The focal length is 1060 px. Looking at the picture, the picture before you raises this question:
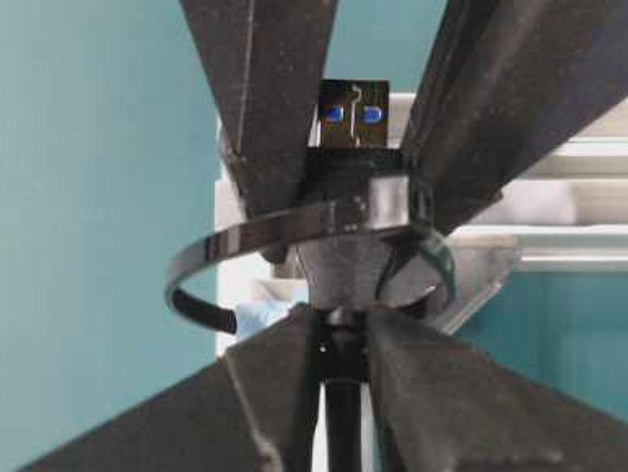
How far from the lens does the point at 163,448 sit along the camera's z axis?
0.286 feet

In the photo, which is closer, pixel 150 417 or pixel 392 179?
pixel 150 417

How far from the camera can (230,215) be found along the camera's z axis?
20.1 centimetres

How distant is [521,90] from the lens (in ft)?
0.374

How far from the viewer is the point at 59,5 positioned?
25.0 centimetres

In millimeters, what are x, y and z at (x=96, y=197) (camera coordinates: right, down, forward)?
(-48, -8, 234)

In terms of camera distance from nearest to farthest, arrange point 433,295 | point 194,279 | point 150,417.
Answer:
point 150,417 < point 433,295 < point 194,279

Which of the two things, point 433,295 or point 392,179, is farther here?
point 433,295

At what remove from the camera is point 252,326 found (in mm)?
184

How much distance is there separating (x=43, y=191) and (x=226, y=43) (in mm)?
136

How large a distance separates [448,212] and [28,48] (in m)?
0.130

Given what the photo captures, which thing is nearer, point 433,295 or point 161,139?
point 433,295

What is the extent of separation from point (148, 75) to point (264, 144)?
12.3cm

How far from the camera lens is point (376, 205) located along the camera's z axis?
0.446 feet

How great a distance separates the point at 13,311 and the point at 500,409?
0.152 m

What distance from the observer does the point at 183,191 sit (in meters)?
0.234

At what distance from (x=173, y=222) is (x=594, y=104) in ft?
0.439

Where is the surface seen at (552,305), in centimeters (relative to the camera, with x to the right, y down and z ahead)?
(5.1, 1.5, 22.4)

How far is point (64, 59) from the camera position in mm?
245

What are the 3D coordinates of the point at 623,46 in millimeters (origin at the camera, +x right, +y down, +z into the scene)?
(30, -18, 104)

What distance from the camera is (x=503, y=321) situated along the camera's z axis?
0.223 meters

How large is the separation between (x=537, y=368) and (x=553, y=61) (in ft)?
0.401

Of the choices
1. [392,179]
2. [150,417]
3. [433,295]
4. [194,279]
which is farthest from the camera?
[194,279]
